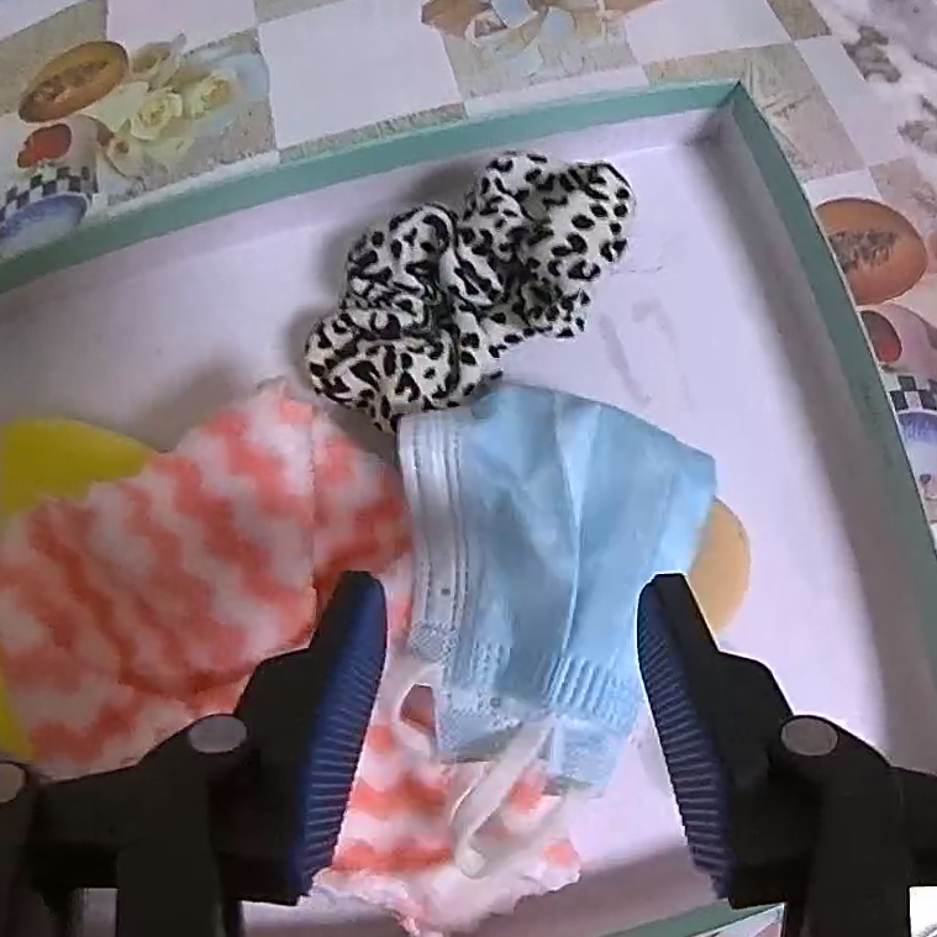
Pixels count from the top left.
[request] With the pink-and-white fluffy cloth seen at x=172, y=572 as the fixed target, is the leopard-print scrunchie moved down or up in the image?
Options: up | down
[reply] down
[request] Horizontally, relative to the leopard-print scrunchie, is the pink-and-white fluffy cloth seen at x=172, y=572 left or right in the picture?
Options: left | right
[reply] left
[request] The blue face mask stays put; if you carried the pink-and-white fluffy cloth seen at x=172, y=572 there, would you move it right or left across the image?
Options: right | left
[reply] right
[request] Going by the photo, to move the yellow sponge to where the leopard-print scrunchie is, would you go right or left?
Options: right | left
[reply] right
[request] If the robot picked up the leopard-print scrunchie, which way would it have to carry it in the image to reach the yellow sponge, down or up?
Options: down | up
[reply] down
